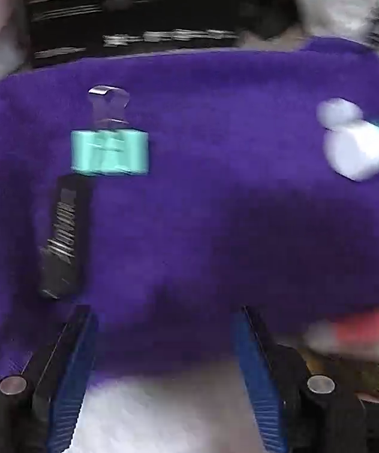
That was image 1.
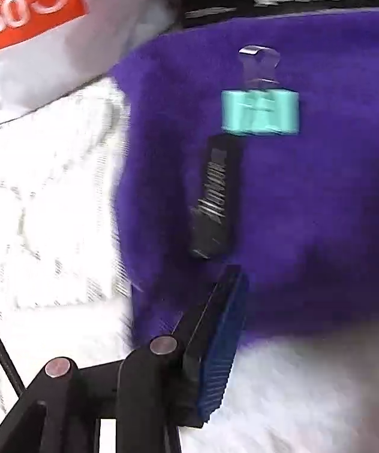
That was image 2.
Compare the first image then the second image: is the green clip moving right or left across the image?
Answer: right
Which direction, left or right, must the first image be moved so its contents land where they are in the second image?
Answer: right
